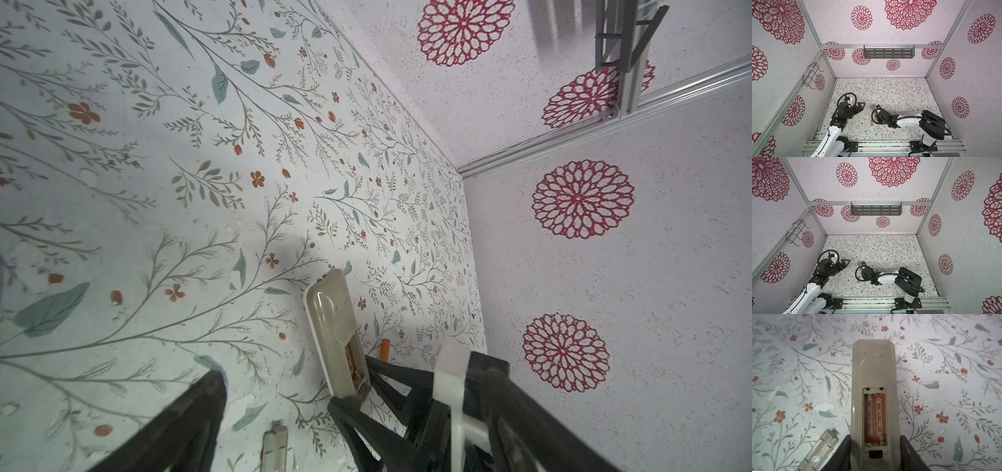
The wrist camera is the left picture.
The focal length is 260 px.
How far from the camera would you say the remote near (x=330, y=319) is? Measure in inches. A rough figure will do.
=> 9 in
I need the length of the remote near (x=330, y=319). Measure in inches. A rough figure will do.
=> 4 in
